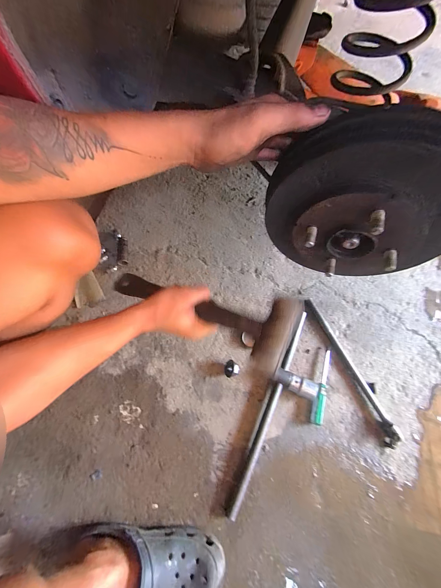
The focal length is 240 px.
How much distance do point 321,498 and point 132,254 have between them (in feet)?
2.374

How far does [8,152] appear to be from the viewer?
0.631ft

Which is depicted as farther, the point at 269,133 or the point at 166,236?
the point at 166,236

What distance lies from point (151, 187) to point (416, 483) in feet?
3.365

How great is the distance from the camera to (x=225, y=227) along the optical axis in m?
0.728

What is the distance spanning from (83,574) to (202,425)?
266 millimetres

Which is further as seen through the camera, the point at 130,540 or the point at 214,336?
the point at 214,336

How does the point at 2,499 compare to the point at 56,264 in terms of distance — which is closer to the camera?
the point at 56,264

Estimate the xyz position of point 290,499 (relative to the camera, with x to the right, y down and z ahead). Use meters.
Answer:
(0.142, 0.417, 0.483)

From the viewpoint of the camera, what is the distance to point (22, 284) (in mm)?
244

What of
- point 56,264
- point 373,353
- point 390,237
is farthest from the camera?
point 373,353

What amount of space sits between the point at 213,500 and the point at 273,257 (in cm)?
58.9

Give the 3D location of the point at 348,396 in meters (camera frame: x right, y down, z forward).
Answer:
(0.301, 0.240, 0.557)

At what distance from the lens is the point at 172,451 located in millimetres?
508

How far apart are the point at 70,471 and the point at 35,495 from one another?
68 mm

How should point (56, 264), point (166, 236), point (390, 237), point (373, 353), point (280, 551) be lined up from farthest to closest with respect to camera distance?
point (166, 236), point (373, 353), point (280, 551), point (390, 237), point (56, 264)

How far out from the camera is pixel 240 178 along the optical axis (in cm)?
80.8

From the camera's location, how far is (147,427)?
520 mm

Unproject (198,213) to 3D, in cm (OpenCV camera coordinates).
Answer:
(-7.0, -25.3, 74.5)

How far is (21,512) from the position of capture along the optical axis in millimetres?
453

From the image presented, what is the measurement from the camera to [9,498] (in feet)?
1.508

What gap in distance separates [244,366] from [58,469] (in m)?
0.437

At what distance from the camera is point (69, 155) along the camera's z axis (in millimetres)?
206
